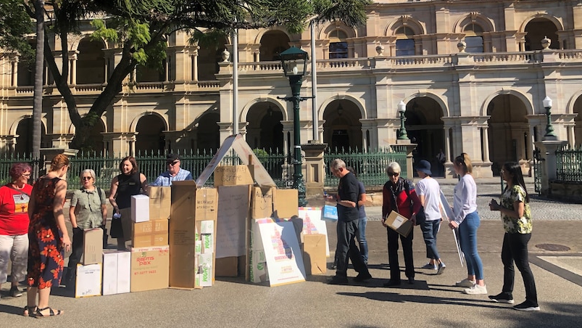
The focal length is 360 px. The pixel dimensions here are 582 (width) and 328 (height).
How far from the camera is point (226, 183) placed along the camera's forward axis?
5796 millimetres

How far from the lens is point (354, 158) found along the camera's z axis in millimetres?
14350

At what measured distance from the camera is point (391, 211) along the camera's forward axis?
5511 millimetres

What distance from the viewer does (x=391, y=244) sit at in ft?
17.3

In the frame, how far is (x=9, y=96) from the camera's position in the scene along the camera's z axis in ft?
90.9

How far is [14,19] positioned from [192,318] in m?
17.8

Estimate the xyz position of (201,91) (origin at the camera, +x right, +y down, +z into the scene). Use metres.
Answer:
(-6.61, -5.39, 26.71)

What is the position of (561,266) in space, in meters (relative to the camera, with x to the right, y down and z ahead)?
(4.54, 1.72, 6.12)

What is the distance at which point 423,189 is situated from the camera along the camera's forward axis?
5.71 metres

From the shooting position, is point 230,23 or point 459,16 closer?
point 230,23

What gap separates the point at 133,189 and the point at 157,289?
1.80 meters

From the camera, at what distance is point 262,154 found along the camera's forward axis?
1632cm

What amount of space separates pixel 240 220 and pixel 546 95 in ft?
79.2

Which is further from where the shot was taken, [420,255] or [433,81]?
[433,81]

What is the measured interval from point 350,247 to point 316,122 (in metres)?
16.2

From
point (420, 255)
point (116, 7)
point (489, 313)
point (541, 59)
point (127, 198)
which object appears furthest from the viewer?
point (541, 59)

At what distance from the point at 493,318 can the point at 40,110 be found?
15.2m

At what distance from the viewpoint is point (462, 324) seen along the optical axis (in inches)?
155

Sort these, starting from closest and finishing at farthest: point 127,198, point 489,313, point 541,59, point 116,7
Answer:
point 489,313 → point 127,198 → point 116,7 → point 541,59

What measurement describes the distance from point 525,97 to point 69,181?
25.6m

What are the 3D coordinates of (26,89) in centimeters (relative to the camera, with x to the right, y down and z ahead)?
(-2053, -576, 2781)

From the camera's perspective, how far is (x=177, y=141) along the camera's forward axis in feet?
87.4

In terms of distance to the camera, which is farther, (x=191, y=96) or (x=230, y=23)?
(x=191, y=96)
